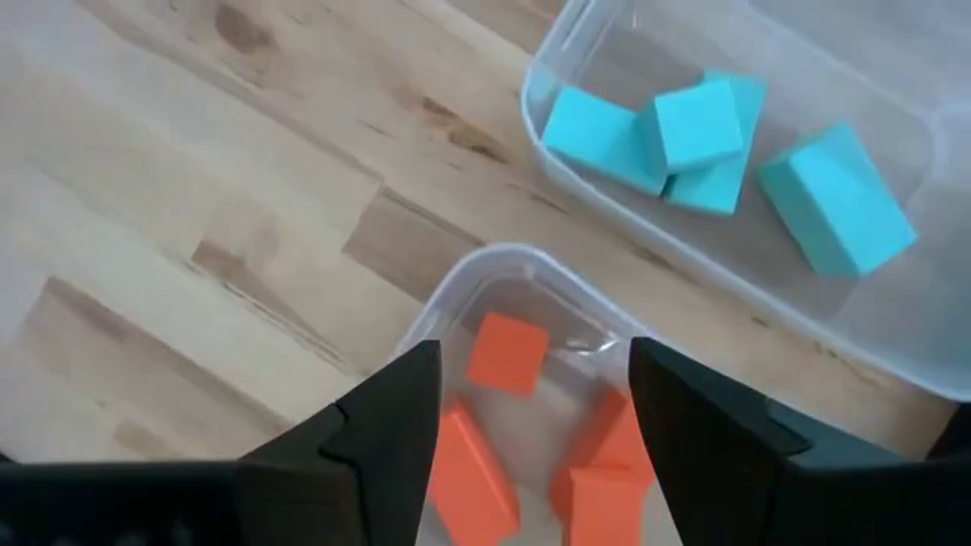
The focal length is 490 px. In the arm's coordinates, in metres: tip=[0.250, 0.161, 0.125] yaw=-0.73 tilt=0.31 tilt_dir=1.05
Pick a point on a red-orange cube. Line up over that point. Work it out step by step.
Red-orange cube: pixel (510, 346)
Spot straight below the gripper: (534, 296)
Offset right in the picture ≈ -0.010 m
Offset up in the picture ≈ -0.019 m
Picture right, in the arm's axes = (cos(yaw), sin(yaw)) = (cos(-0.73), sin(-0.73)) = (0.745, -0.667)
Picture up, in the arm's axes = (-sin(yaw), cos(yaw)) = (0.667, 0.745)
Move = offset right × picture right + offset up × picture up = -0.010 × (0.745, -0.667) + (-0.019) × (0.667, 0.745) = (-0.020, -0.007) m
Target = tip + move = (0.250, 0.161) + (-0.020, -0.007) = (0.230, 0.154) m
Distance to move = √((-0.020)² + (-0.007)²) = 0.021 m
Lined up already (within 0.02 m)? 0.021 ≥ 0.02, so no
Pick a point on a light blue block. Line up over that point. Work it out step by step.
Light blue block: pixel (592, 135)
Spot straight below the gripper: (534, 296)
Offset right in the picture ≈ 0.025 m
Offset up in the picture ≈ 0.075 m
Picture right, in the arm's axes = (cos(yaw), sin(yaw)) = (cos(-0.73), sin(-0.73)) = (0.745, -0.667)
Picture up, in the arm's axes = (-sin(yaw), cos(yaw)) = (0.667, 0.745)
Move = offset right × picture right + offset up × picture up = 0.025 × (0.745, -0.667) + 0.075 × (0.667, 0.745) = (0.069, 0.039) m
Target = tip + move = (0.250, 0.161) + (0.069, 0.039) = (0.319, 0.200) m
Distance to move = √(0.069² + 0.039²) = 0.079 m
Lined up already (within 0.02 m)? 0.079 ≥ 0.02, so no
